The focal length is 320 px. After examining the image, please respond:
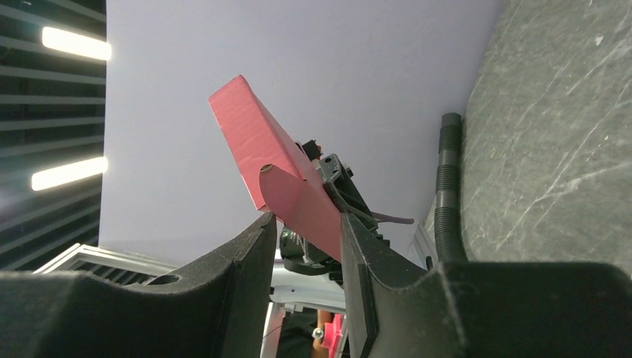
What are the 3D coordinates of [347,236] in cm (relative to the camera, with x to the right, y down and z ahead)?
(0.9, 2.0, 11.0)

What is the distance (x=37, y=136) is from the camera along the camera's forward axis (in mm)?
2187

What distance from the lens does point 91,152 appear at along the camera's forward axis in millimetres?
2712

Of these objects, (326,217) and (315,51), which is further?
(315,51)

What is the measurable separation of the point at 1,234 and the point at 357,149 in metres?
2.66

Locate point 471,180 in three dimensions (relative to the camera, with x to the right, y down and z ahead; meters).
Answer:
(0.299, 0.007, 0.644)

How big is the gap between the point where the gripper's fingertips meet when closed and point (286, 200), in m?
0.01

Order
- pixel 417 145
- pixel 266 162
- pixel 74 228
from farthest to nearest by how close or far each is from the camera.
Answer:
pixel 74 228 → pixel 417 145 → pixel 266 162

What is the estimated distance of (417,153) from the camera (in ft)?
2.65

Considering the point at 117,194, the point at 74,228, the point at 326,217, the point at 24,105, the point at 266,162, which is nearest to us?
the point at 266,162

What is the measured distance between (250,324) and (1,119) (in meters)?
2.67

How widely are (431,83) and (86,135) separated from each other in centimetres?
286.6

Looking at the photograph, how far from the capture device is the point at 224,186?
85.7 cm

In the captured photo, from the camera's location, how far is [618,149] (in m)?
0.34

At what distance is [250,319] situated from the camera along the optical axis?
8.7 cm

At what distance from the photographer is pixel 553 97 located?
1.507 feet

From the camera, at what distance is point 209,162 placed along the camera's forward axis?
840 mm

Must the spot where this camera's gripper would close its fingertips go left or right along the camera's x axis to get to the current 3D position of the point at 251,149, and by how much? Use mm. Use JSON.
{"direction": "left", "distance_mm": 29}

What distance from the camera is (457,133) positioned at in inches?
28.60

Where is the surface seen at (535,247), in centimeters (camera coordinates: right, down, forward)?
(28.7, 9.4, 43.0)

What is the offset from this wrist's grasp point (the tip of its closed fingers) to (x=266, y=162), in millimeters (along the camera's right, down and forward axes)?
(-21, -26, 8)

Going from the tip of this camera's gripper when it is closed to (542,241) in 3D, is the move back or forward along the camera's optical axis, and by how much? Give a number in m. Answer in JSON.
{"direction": "forward", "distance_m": 0.271}

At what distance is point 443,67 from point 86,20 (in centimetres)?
259.8

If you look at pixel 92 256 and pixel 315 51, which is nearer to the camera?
pixel 315 51

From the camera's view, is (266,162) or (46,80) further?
(46,80)

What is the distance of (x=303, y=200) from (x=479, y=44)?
0.74 metres

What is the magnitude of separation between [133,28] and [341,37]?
0.49 metres
